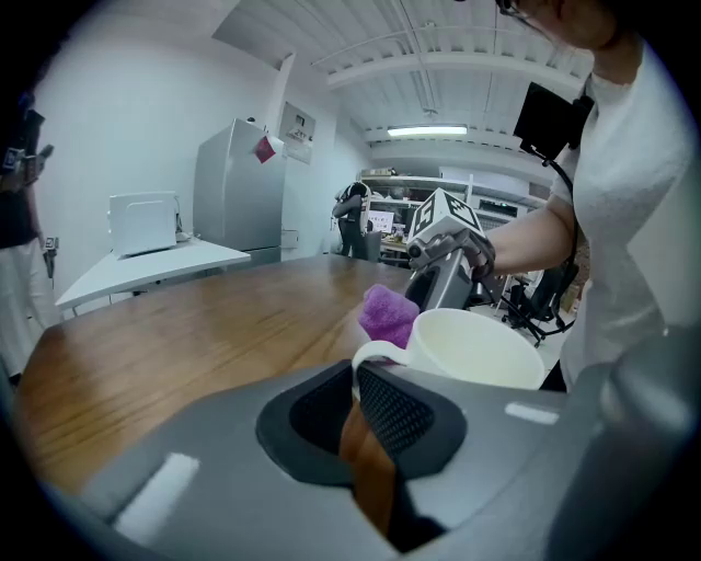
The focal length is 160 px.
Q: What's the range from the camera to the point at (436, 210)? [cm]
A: Approx. 19.6 cm
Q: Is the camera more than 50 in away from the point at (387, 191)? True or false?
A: True
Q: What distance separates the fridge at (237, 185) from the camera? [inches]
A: Approx. 31.8 in
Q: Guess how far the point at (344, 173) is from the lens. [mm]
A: Approx. 2472 mm
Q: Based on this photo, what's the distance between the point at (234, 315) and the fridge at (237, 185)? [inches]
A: Approx. 39.8 in
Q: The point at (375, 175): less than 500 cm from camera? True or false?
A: True
